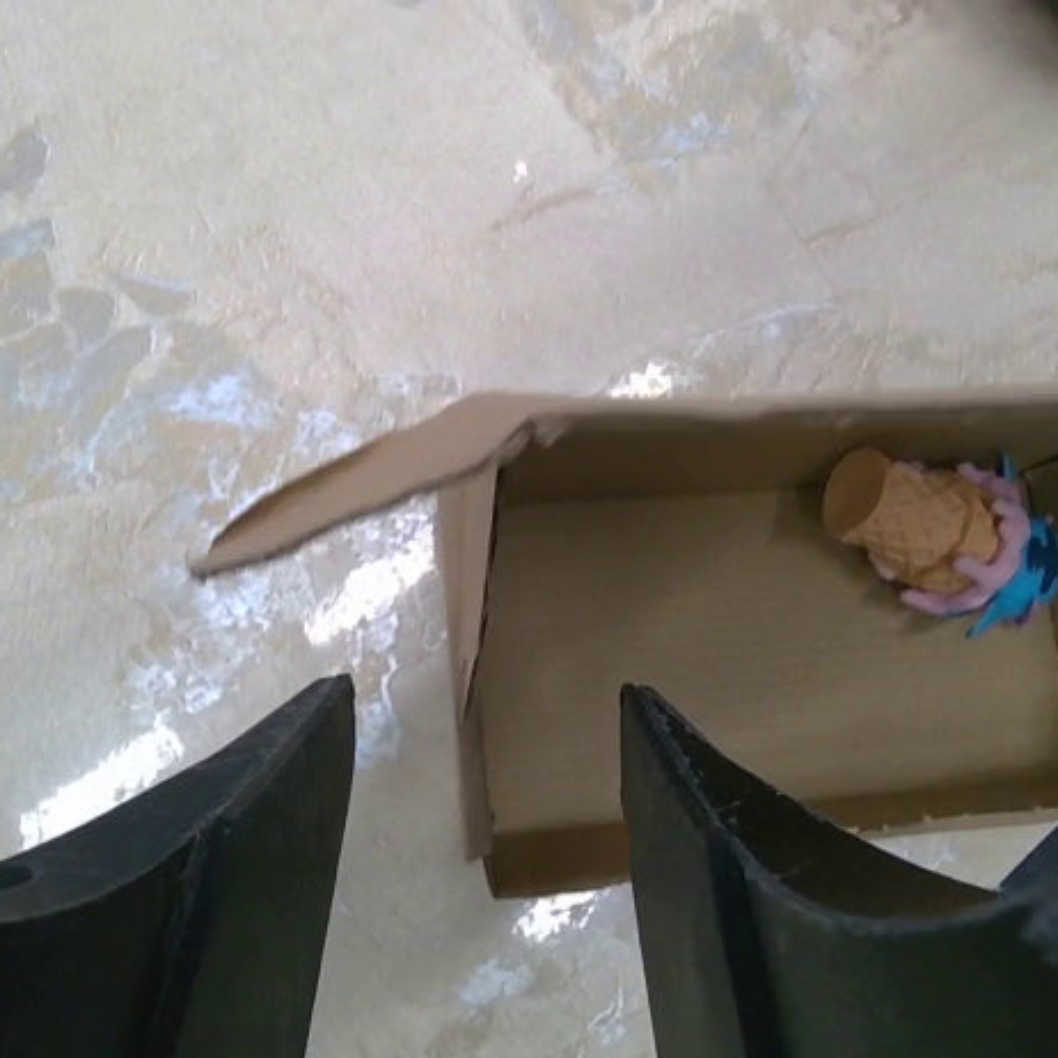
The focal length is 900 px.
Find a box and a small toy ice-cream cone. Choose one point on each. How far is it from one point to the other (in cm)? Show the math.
Box: pixel (628, 539), depth ~ 25.0 cm
Small toy ice-cream cone: pixel (919, 520), depth ~ 22.5 cm
Gap in the image plane ~ 7.1 cm
Depth gap = 25.0 - 22.5 = 2.5 cm
Distance = sqrt(gap in the image plane**2 + depth gap**2) = sqrt(7.1**2 + 2.5**2) = 7.5 cm
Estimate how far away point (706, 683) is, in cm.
24.6
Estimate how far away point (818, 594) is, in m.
0.254
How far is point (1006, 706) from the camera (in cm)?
25.5
